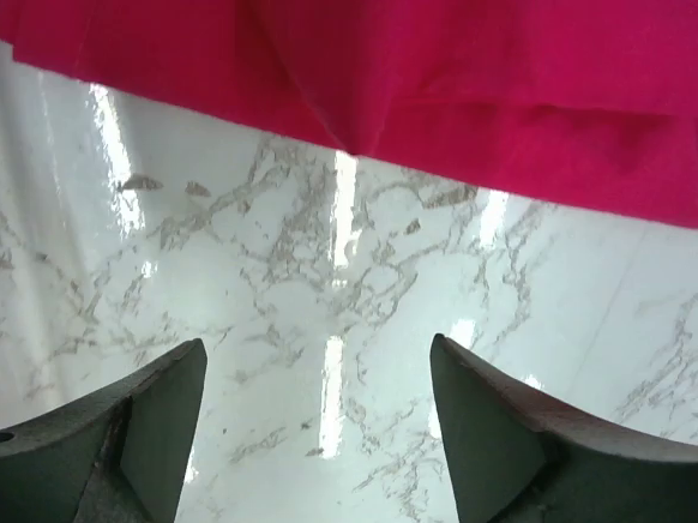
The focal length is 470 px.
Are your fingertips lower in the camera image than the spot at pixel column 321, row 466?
No.
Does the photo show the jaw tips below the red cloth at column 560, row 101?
Yes.
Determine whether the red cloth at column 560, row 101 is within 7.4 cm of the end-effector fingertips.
No.
